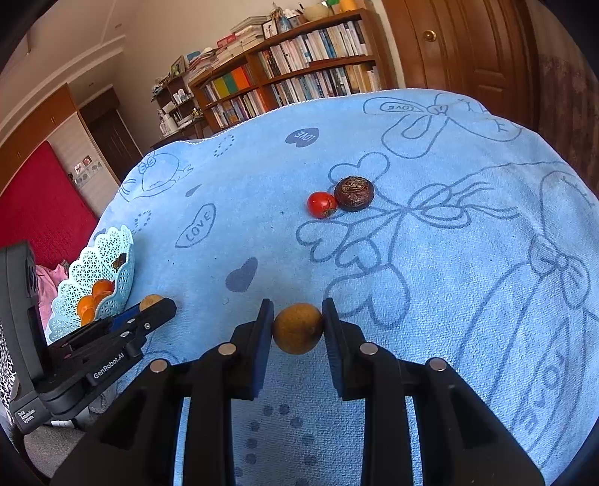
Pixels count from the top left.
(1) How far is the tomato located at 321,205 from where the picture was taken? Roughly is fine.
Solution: 21 cm
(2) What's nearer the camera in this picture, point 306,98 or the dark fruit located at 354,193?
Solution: The dark fruit located at 354,193
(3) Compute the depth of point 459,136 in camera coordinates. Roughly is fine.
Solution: 24 cm
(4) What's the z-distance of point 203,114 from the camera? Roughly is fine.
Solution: 180 cm
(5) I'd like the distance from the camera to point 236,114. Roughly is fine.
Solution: 166 cm
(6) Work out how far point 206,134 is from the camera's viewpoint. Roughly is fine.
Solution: 193 cm
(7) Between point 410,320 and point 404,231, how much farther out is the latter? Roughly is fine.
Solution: 5 cm
